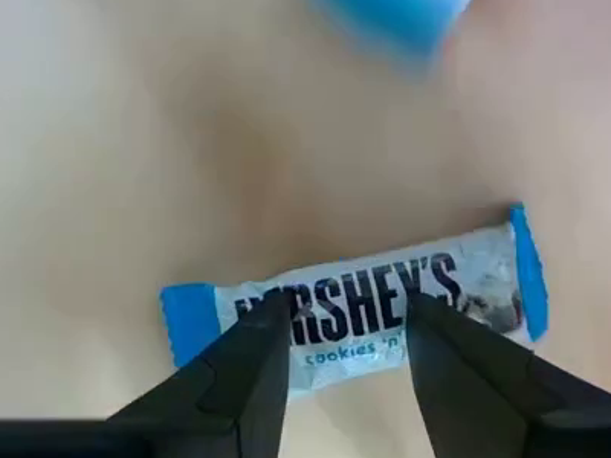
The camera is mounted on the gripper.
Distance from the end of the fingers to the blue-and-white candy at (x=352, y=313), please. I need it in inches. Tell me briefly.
Straight-line range from the fingertips to the blue-and-white candy at (x=352, y=313): 0.1 inches.
